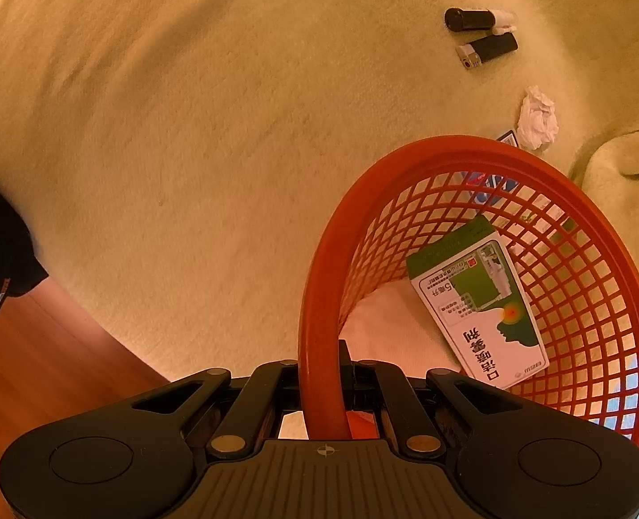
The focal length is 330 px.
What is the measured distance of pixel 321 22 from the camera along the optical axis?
221 millimetres

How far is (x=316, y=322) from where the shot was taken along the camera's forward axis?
91 mm

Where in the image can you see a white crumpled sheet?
(538,121)

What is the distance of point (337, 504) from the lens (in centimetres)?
4.2

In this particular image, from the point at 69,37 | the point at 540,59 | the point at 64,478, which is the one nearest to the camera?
the point at 64,478

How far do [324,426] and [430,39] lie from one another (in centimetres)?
32.2

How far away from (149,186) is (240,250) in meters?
0.078

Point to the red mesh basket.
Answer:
(610, 298)

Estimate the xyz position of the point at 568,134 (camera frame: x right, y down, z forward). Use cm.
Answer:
(31.1, -15.7, 31.3)

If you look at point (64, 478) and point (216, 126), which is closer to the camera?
point (64, 478)

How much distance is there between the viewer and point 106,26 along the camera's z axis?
0.548 feet

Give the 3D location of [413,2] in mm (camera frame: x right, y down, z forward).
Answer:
(91, -244, 242)

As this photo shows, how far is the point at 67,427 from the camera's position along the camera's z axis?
48 millimetres

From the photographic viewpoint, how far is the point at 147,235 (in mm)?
207

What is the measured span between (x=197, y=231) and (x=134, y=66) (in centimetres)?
13.2

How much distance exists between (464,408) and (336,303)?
0.045m

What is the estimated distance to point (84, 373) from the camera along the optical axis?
0.809 metres

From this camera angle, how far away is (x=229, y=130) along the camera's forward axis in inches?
8.43
